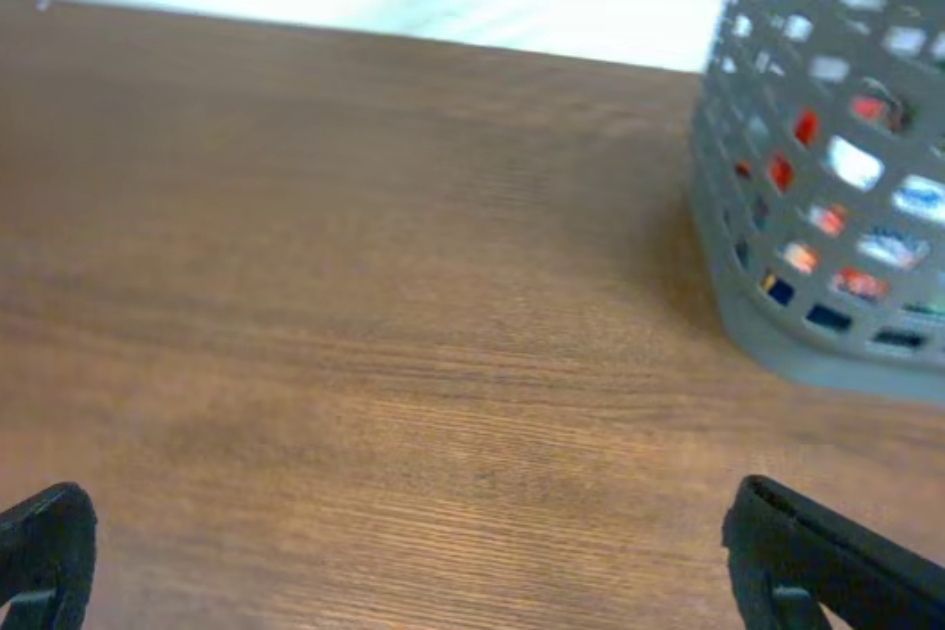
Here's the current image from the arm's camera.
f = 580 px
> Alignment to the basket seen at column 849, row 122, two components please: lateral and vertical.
Right by 6.0 inches, up by 1.6 inches
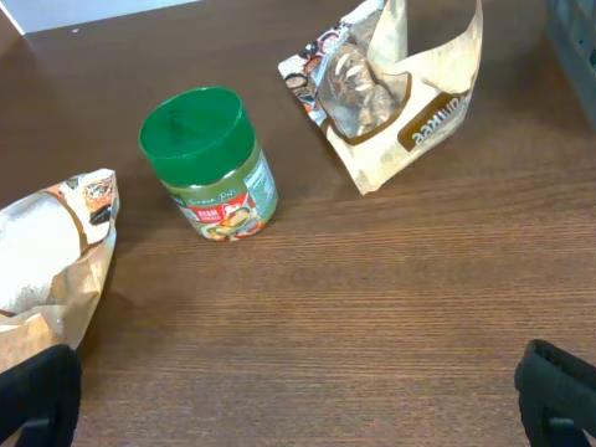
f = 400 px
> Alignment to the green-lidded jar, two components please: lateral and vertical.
Left by 2.6 inches, up by 0.5 inches
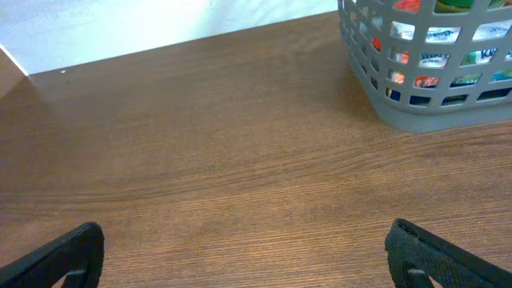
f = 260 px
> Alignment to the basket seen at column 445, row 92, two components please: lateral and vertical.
Right by 6.7 inches, up by 0.5 inches
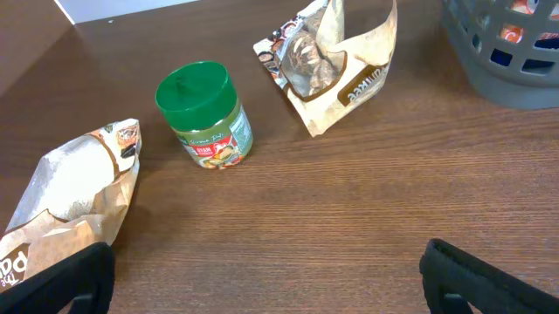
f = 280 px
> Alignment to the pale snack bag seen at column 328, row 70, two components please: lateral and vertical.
Right by 2.0 inches, up by 1.0 inches
